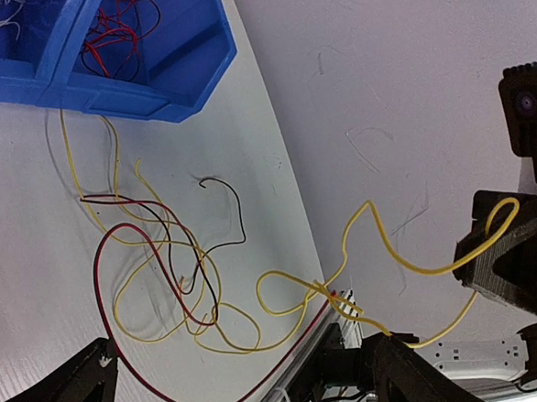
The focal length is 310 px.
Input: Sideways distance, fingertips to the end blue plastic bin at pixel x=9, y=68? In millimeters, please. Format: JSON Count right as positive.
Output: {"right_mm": -144}
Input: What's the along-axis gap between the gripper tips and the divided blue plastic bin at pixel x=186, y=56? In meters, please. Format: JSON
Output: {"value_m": 0.255}
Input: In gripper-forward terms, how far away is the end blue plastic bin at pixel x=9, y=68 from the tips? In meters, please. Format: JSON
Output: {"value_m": 0.100}
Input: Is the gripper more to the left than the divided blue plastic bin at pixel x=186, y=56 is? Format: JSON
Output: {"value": false}
